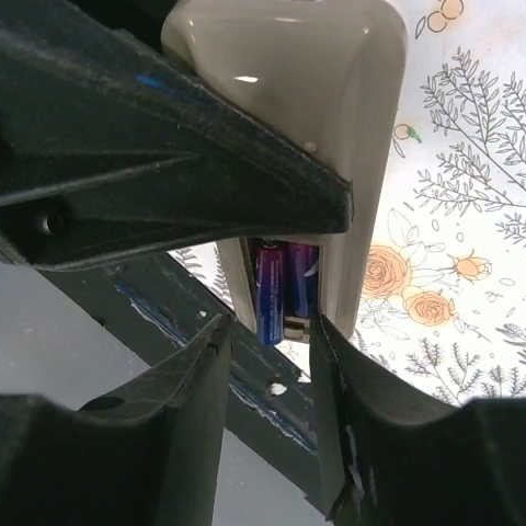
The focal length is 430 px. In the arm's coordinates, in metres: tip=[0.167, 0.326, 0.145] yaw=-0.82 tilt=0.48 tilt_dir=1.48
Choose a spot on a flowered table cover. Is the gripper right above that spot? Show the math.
Flowered table cover: at (494, 284)
Going straight down, the gripper lands at: (270, 322)
Error right in the image ≈ 0.093 m
Error up in the image ≈ -0.044 m, after correcting for the viewing angle (in raw pixels, the point is above the landing spot)
Image right, in the arm's axes = (cos(yaw), sin(yaw)) = (cos(-0.82), sin(-0.82)) = (0.682, -0.731)
Image up, in the arm's axes = (-sin(yaw), cos(yaw)) = (0.731, 0.682)
Move = error right × image right + error up × image up = 0.093 × (0.682, -0.731) + (-0.044) × (0.731, 0.682) = (0.031, -0.098) m
New position = tip + move = (0.167, 0.326) + (0.031, -0.098) = (0.198, 0.228) m
Distance to move = √(0.031² + (-0.098)²) = 0.103 m
Lined up (within 0.02 m)? 0.103 ≥ 0.02, so no
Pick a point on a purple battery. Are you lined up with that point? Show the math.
Purple battery: at (270, 260)
Going straight down, the gripper lands at: (270, 322)
Error right in the image ≈ 0.001 m
Error up in the image ≈ 0.028 m
Image right, in the arm's axes = (cos(yaw), sin(yaw)) = (cos(-0.82), sin(-0.82)) = (0.682, -0.731)
Image up, in the arm's axes = (-sin(yaw), cos(yaw)) = (0.731, 0.682)
Move = error right × image right + error up × image up = 0.001 × (0.682, -0.731) + 0.028 × (0.731, 0.682) = (0.021, 0.018) m
New position = tip + move = (0.167, 0.326) + (0.021, 0.018) = (0.188, 0.344) m
Distance to move = √(0.021² + 0.018²) = 0.028 m
Lined up (within 0.02 m)? 0.028 ≥ 0.02, so no
